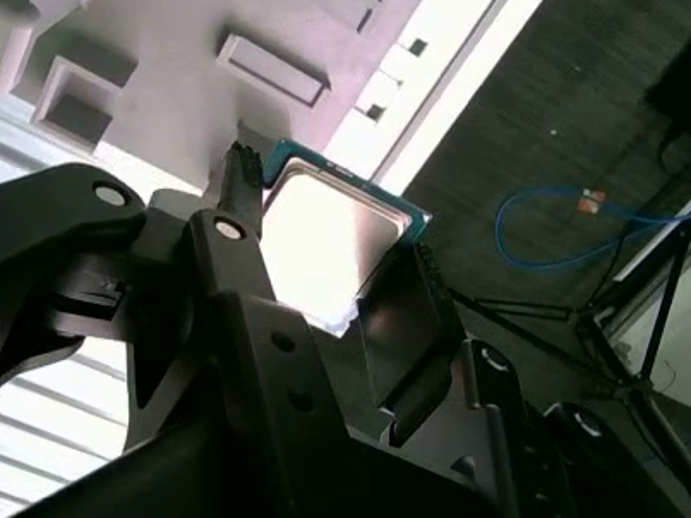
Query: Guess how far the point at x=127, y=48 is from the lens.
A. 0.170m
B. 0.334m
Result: B.
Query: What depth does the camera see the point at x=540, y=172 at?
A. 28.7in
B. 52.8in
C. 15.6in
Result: B.
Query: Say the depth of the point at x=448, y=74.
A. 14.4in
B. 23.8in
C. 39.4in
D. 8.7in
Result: A.
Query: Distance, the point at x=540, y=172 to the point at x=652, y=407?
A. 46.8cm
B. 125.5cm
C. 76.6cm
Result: A.
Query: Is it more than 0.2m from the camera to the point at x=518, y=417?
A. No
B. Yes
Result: A.
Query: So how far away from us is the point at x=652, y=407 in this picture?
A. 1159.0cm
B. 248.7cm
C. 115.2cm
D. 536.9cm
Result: C.
